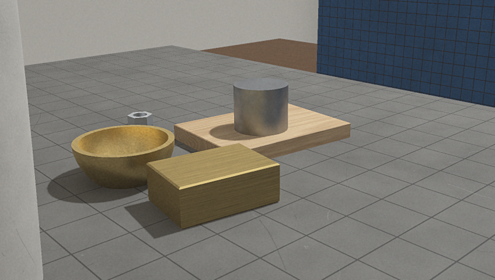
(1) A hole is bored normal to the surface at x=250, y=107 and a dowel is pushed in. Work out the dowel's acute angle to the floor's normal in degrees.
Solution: 90
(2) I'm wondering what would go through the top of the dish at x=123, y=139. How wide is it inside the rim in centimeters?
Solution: 5.0
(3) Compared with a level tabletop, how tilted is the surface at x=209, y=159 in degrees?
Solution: 0
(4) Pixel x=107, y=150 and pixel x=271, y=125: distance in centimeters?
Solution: 10.3
